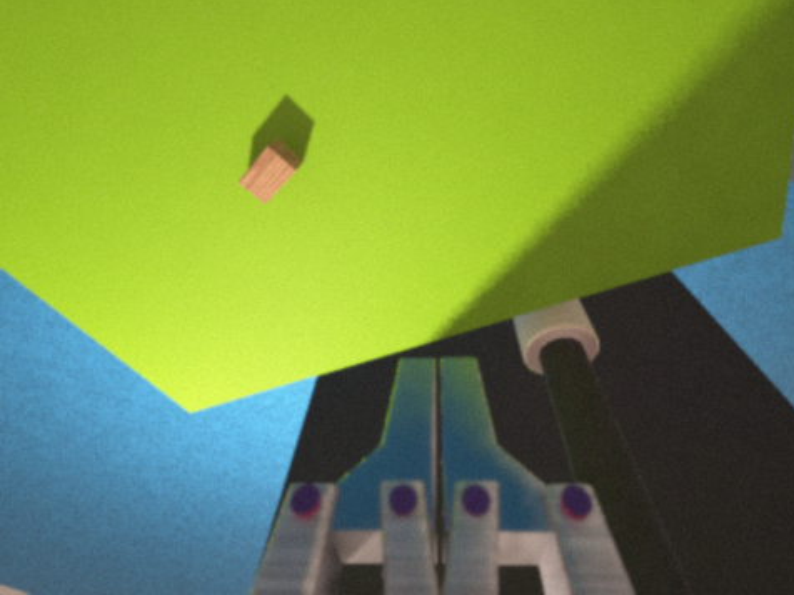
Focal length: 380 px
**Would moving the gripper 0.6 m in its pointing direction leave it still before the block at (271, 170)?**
No

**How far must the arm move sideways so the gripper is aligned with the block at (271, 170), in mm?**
140 mm to the left

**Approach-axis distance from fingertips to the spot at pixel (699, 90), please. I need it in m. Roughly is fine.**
Roughly 0.28 m

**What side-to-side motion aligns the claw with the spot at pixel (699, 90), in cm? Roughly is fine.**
21 cm to the right

